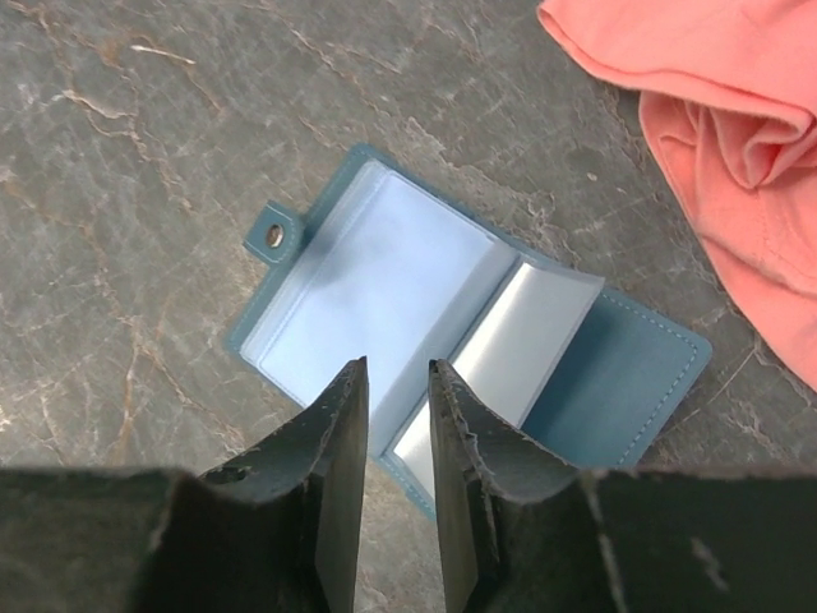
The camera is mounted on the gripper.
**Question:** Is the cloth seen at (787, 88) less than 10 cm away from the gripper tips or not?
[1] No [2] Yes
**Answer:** 1

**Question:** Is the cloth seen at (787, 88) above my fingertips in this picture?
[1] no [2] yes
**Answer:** 2

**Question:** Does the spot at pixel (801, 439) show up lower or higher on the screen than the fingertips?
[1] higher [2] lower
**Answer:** 2

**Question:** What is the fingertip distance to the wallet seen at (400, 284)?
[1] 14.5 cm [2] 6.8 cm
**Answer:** 2

